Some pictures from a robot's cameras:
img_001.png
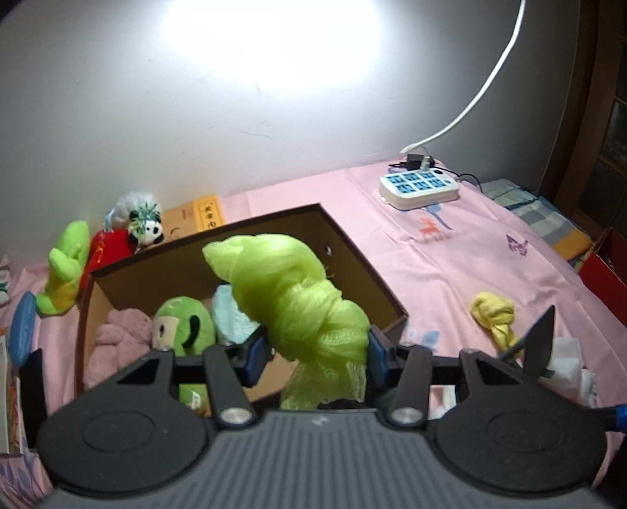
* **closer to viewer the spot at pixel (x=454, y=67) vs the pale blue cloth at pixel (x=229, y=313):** The pale blue cloth at pixel (x=229, y=313)
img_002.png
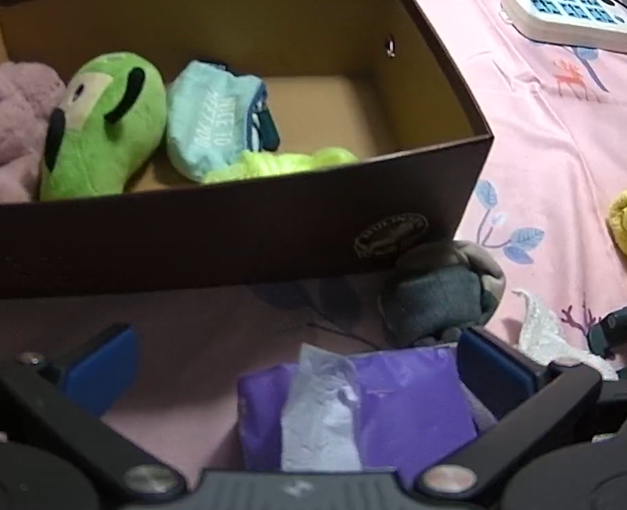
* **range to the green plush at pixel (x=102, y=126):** 11 inches
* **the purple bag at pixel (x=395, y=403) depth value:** 8 inches
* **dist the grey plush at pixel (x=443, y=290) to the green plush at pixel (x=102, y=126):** 9 inches
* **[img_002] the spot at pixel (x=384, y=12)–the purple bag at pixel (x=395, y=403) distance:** 12 inches
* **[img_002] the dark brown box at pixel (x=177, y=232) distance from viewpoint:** 9 inches
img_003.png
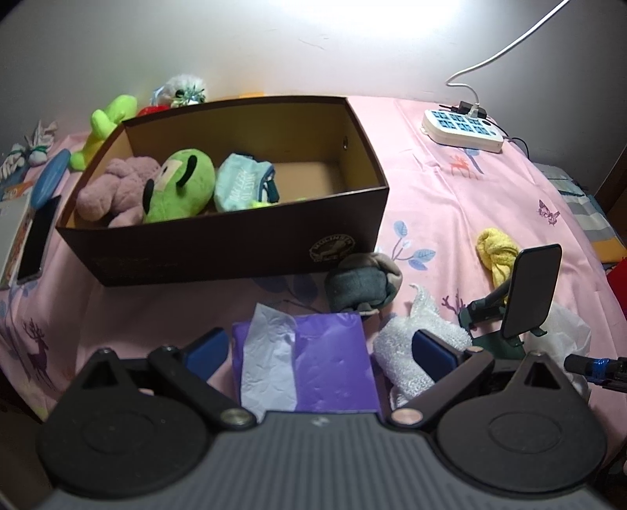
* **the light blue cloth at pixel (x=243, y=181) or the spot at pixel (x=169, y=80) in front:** The light blue cloth at pixel (x=243, y=181)
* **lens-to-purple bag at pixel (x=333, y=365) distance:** 8 inches
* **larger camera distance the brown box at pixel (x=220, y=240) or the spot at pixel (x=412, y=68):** The spot at pixel (x=412, y=68)
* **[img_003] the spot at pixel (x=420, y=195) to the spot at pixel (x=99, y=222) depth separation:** 6 inches
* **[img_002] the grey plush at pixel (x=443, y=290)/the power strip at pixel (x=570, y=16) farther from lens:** The power strip
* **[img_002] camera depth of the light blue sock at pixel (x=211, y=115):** 14 inches
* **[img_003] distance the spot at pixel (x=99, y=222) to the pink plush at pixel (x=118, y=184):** 2 inches
